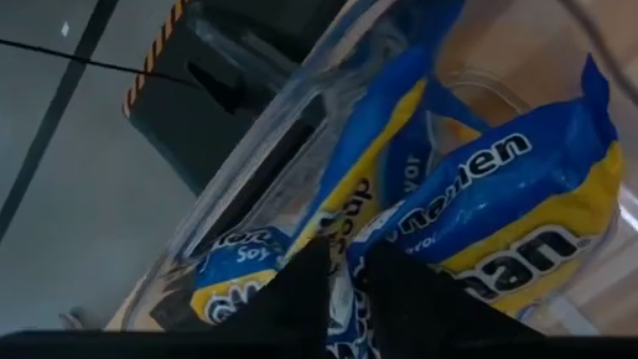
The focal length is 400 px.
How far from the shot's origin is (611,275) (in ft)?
0.546

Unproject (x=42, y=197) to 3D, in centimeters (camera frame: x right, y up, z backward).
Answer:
(-101.6, -6.6, -145.5)

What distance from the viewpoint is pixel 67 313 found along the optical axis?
4.984 feet

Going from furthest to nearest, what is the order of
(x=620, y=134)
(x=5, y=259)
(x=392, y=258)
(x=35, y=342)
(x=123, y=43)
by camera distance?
1. (x=5, y=259)
2. (x=123, y=43)
3. (x=620, y=134)
4. (x=392, y=258)
5. (x=35, y=342)

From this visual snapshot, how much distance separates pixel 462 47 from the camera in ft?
0.568

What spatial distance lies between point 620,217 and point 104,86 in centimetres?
139.0

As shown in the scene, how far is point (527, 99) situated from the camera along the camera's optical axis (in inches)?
6.60

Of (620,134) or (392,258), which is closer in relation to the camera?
(392,258)

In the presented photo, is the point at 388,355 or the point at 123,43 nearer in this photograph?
the point at 388,355

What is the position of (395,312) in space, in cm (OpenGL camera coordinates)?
(1.5, -2.6, -7.9)

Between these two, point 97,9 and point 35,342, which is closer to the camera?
point 35,342

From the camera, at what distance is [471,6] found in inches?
6.69

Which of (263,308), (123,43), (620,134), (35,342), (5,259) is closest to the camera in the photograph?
(35,342)

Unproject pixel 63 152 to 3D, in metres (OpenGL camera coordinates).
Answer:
(-0.882, 0.092, -1.373)

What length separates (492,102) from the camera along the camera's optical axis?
0.172 metres

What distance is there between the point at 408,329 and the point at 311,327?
0.067 feet

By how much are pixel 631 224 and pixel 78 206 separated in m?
1.563

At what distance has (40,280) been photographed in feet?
5.074

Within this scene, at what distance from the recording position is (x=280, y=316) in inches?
2.48

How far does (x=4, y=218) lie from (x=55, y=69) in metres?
0.683

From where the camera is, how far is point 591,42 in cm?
15.7

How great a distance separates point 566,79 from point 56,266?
1762 millimetres

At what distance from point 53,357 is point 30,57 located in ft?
5.579
